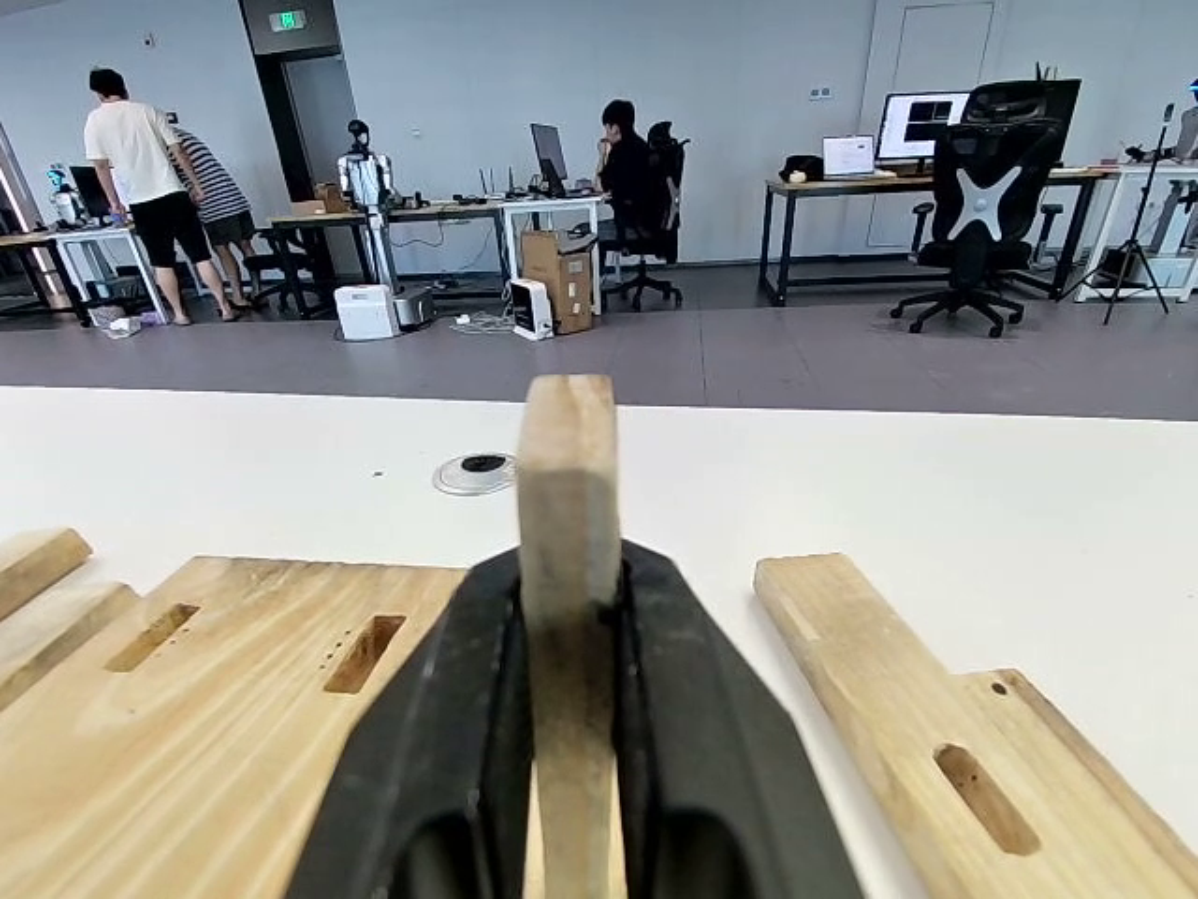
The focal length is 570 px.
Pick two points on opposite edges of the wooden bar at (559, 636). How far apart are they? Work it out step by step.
Real size ≈ 1.1 cm
Edges: (526, 638), (610, 635)
Size in pixels = √((610 − 526)² + (638 − 635)²) = 84 px
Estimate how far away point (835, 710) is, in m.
0.177
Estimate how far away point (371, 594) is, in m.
0.197
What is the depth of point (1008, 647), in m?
0.211
